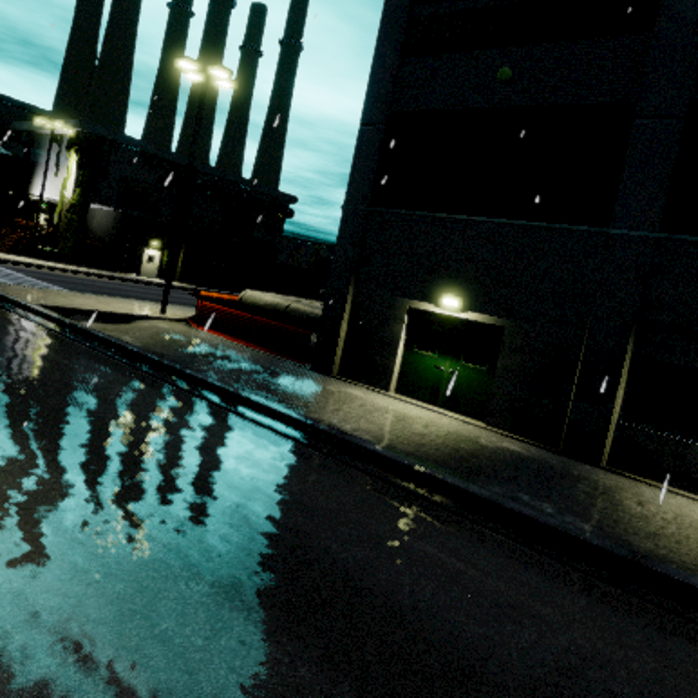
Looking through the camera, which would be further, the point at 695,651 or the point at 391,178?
the point at 391,178

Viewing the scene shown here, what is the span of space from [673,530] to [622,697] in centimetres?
575

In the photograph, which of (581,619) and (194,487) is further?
(194,487)

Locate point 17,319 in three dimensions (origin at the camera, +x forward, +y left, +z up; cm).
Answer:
(1736, 958, 90)

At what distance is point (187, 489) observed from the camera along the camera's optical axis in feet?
24.0

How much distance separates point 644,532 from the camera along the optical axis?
9498mm

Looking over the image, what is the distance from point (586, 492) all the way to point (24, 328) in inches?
576

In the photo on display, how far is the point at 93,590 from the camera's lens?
4.90 metres

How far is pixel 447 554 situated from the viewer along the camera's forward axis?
6849mm

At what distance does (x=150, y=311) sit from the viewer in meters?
24.0

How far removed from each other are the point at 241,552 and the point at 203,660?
66.8 inches

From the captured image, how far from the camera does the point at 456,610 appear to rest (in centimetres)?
563

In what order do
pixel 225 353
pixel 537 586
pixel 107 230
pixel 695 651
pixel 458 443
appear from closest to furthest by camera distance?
pixel 695 651 < pixel 537 586 < pixel 458 443 < pixel 225 353 < pixel 107 230

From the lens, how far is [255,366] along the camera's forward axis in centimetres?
1731

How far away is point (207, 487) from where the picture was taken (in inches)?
295

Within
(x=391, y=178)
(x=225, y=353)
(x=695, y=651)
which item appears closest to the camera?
(x=695, y=651)

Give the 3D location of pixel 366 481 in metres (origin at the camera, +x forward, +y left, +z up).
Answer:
(8.88, -0.29, -2.01)

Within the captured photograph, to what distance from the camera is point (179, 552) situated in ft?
18.9

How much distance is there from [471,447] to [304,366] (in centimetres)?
733

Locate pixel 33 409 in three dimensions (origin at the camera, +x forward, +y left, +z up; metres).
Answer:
(9.28, 4.85, -0.92)

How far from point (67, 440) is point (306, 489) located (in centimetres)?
335

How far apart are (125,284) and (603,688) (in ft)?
131

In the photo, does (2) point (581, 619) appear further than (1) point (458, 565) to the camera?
No
